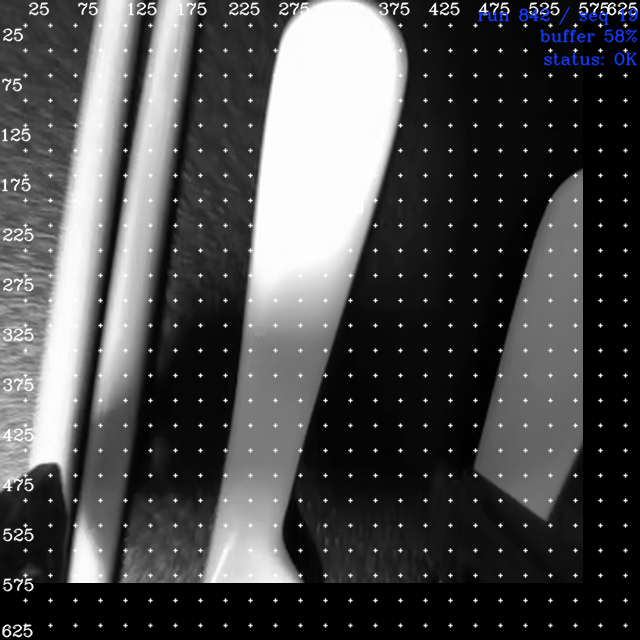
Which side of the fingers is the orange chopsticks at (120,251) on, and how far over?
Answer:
2.2 centimetres to the left.
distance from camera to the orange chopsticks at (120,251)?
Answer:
10.0 centimetres.
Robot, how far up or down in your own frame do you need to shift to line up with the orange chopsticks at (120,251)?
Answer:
3.7 centimetres up.
